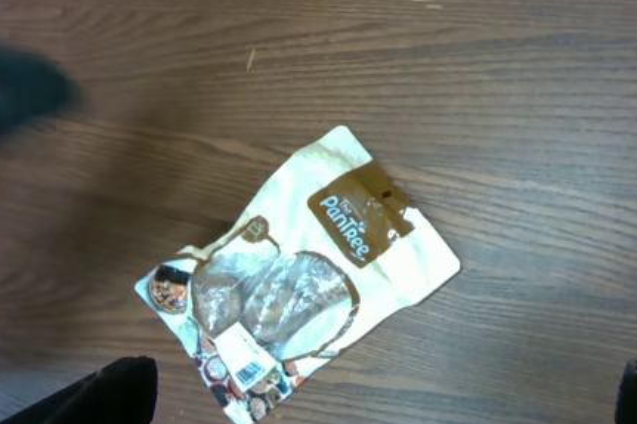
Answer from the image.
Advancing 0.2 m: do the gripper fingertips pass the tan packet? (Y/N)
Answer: N.
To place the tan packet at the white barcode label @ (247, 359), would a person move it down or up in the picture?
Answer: Down.
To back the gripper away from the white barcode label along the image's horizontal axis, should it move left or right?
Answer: Right.
